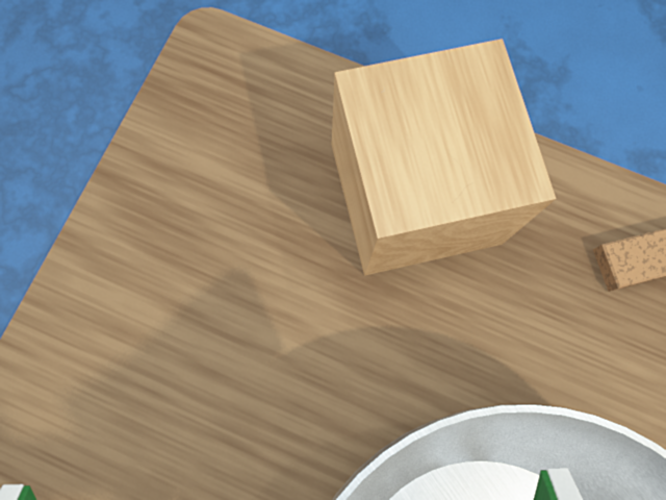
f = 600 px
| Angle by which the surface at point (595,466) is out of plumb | 26° |
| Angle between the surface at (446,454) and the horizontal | 52° |
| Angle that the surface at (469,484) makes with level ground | 0° |
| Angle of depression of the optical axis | 76° |
